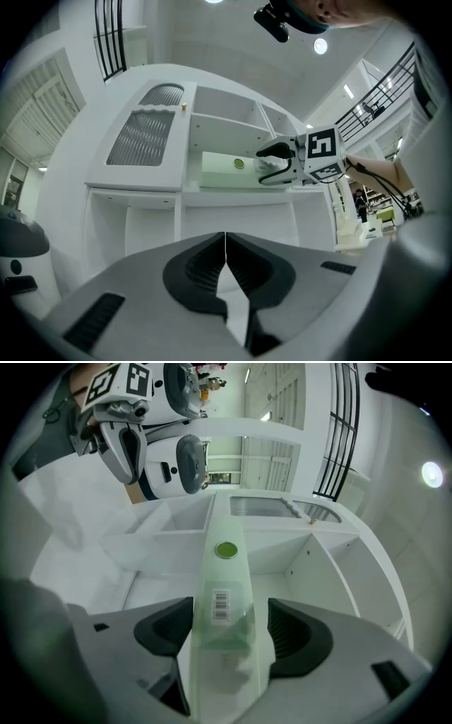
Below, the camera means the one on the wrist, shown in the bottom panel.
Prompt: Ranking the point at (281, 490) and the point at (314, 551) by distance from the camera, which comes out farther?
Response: the point at (281, 490)

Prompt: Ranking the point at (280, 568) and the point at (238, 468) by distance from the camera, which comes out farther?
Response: the point at (238, 468)

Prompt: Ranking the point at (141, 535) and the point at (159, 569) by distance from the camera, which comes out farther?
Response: the point at (159, 569)

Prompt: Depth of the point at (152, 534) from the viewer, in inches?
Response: 11.0 inches

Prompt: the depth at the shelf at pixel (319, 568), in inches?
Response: 9.8 inches

